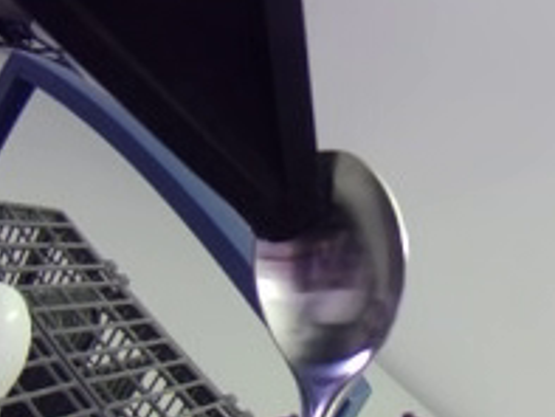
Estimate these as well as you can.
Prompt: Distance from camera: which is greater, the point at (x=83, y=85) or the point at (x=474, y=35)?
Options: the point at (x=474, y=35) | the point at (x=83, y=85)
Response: the point at (x=474, y=35)

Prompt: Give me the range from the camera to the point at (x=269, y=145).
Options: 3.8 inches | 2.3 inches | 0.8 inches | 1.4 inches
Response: 3.8 inches

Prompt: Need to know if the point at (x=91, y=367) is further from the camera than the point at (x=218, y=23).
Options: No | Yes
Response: Yes

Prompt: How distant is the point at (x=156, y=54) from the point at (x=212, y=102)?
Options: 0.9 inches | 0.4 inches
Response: 0.4 inches

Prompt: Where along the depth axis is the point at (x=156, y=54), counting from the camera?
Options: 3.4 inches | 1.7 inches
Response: 3.4 inches

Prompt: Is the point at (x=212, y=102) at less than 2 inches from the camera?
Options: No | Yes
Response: No

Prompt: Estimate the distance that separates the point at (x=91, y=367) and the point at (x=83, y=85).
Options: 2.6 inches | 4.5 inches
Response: 4.5 inches

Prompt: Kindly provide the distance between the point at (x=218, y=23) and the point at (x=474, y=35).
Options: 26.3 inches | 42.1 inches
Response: 26.3 inches

